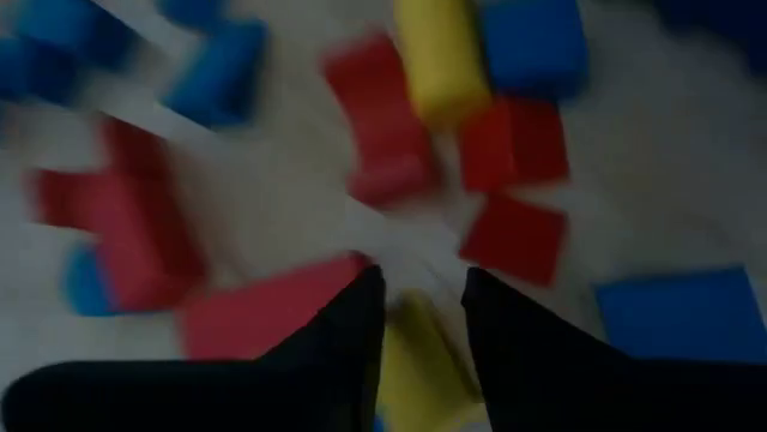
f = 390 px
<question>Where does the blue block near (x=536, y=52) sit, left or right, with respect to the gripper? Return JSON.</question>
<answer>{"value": "right"}</answer>
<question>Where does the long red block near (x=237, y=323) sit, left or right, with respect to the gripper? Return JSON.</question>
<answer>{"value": "left"}</answer>
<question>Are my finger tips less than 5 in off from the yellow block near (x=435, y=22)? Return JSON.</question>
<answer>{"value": true}</answer>
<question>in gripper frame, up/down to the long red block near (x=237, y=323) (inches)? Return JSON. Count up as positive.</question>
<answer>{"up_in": -1.7}</answer>
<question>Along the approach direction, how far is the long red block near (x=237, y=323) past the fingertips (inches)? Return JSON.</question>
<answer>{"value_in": 1.7}</answer>
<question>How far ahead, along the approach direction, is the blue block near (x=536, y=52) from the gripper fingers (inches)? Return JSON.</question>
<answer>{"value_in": 1.7}</answer>
